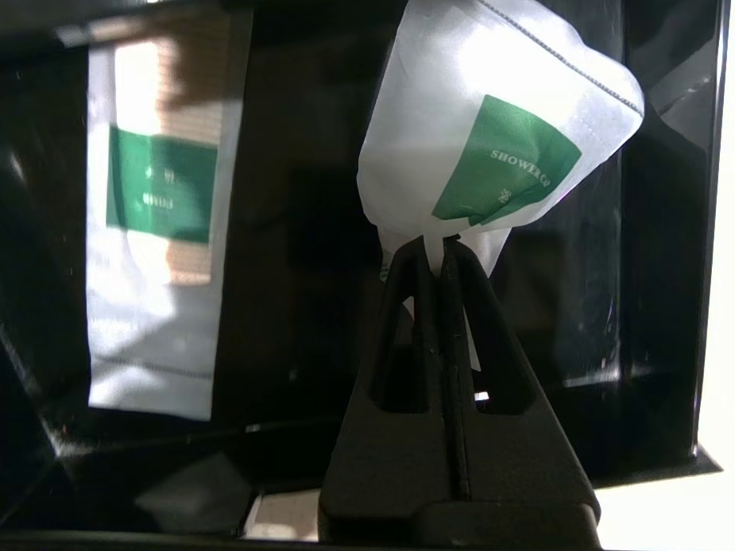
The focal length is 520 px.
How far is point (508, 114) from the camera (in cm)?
10.7
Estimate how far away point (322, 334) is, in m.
0.163
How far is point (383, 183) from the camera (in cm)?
11.8
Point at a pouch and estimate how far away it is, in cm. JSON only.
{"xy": [493, 138], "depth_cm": 10.8}
